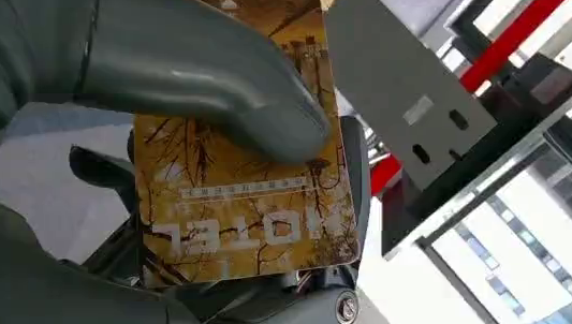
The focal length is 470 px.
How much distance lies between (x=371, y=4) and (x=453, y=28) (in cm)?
246.4

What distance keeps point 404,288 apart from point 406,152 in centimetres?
255.7

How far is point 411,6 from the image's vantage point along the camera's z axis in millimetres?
2809

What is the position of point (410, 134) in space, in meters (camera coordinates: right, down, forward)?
(0.269, -0.058, 0.995)

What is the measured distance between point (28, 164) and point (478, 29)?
289.8 centimetres

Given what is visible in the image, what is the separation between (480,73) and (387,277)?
8.186ft

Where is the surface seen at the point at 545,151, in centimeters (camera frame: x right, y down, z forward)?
(199.2, -7.8, 345.5)

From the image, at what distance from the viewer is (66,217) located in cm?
218.9

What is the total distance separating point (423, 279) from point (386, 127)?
110.45 inches

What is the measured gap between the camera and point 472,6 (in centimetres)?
319.9

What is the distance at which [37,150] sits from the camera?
5.674 feet

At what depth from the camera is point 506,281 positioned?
374.3 centimetres

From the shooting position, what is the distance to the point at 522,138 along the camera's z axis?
0.847 metres

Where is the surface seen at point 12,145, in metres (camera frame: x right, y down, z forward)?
(-0.929, -0.053, 1.636)

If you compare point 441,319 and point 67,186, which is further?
point 441,319

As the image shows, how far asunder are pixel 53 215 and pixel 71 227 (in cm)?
18.5

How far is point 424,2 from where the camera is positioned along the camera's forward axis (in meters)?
2.872

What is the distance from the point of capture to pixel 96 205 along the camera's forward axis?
7.431 feet

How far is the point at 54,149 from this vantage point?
1.773 meters
